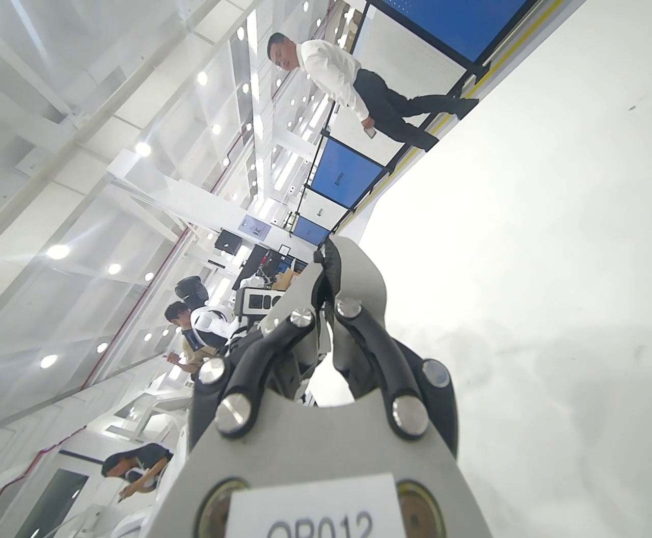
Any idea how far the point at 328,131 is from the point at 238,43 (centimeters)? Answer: 271
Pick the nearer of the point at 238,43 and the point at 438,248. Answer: point at 438,248
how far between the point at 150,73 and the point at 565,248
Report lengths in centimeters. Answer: 454
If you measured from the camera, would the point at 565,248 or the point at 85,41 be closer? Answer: point at 565,248
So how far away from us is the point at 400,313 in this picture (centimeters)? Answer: 33
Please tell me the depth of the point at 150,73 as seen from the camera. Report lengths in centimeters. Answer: 301
